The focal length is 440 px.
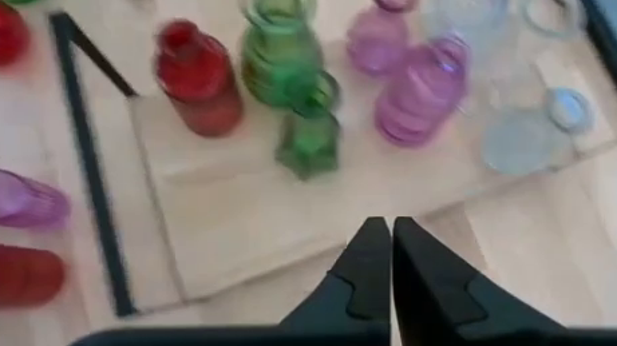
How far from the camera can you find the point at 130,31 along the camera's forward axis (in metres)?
0.480

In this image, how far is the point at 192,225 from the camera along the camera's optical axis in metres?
0.392

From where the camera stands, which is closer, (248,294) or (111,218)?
(111,218)

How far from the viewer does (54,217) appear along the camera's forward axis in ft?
1.363

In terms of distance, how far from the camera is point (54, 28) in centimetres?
28.7

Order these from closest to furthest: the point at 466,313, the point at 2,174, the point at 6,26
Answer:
the point at 466,313 → the point at 2,174 → the point at 6,26

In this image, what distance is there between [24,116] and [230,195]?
0.234 metres

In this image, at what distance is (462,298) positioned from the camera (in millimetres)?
65

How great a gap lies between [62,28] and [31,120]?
0.688 feet

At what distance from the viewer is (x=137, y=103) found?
418mm

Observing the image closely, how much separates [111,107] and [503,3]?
15.30 inches

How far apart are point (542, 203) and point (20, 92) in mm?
556

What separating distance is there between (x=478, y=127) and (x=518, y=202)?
9.9 centimetres

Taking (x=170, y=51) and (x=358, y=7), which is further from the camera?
(x=358, y=7)

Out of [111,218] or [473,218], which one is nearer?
[111,218]

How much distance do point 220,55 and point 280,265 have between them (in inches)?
7.22

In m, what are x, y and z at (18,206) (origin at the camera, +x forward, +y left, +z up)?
(0.373, 0.235, -0.027)

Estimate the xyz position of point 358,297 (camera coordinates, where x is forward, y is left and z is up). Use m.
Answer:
(0.066, -0.008, -0.019)

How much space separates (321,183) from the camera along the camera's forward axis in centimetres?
40.6

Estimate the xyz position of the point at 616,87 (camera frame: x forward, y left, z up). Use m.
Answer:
(0.485, -0.367, 0.102)

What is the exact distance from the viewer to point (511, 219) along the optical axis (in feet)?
1.460

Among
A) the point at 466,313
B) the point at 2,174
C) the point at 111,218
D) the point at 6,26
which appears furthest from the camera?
the point at 6,26

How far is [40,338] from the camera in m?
0.408
